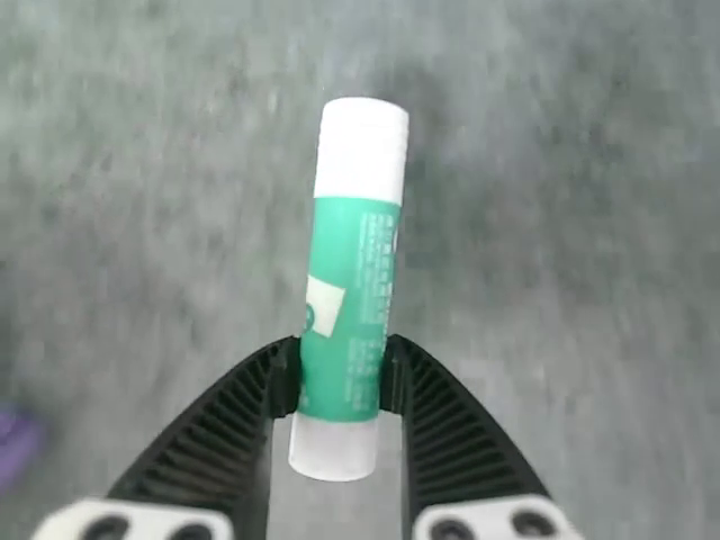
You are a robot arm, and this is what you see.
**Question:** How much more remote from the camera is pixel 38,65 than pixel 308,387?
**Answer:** Around 2.2 cm deeper.

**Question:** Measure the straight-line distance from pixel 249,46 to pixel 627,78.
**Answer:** That's roughly 10.5 cm.

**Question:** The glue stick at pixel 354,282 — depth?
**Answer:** Roughly 11.8 cm.

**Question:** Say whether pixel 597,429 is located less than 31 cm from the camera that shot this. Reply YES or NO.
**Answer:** YES

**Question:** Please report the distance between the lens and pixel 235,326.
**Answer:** Estimated at 15.5 cm.

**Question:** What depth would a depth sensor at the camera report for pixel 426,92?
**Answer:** Roughly 14.3 cm from the viewpoint.

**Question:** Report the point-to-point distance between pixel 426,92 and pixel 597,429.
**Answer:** Looks like 11.5 cm.

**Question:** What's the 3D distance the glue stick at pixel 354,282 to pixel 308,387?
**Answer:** My estimate is 2.8 cm.

